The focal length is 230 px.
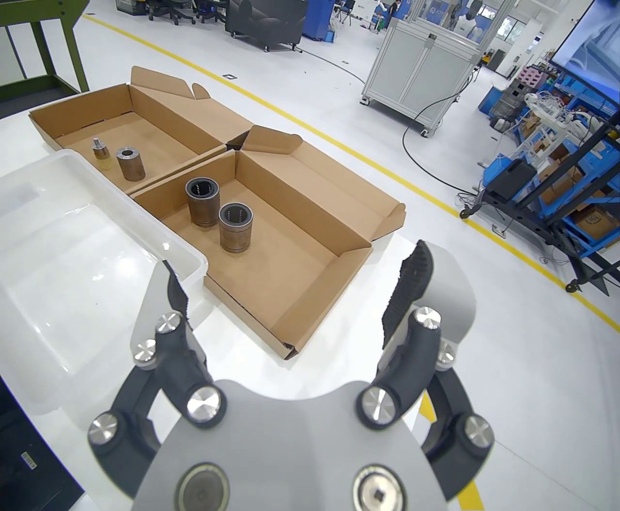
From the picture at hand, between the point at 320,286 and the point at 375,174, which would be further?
the point at 375,174

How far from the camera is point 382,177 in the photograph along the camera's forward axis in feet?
5.920

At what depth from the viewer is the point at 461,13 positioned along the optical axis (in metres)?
2.070

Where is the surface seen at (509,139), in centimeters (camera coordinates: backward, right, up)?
(-341.0, 319.3, 169.2)

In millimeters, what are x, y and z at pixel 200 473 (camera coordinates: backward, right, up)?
(-46, -22, -48)

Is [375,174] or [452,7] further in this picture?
[452,7]

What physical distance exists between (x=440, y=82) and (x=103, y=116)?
2943mm

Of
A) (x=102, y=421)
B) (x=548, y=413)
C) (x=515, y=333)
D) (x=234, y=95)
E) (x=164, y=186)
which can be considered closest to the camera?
(x=102, y=421)

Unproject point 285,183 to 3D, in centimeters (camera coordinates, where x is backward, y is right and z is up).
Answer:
(-43.9, -4.0, 12.2)

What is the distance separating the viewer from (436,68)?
2.236 meters

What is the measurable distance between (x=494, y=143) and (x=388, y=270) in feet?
12.751

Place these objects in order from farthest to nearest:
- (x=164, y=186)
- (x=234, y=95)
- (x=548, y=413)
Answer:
1. (x=234, y=95)
2. (x=548, y=413)
3. (x=164, y=186)

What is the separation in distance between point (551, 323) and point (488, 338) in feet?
2.090

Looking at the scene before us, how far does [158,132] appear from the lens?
0.527 m

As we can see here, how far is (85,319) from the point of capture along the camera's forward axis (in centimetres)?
29.0

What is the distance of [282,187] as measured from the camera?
44.9 centimetres

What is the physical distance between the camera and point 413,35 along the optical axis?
84.80 inches

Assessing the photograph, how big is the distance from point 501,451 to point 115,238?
141.1cm

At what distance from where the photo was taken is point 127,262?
0.348 m

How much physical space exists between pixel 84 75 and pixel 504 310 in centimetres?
220.4

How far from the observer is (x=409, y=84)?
2.422 meters

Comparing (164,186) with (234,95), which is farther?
(234,95)

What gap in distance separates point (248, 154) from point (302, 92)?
97.16 inches
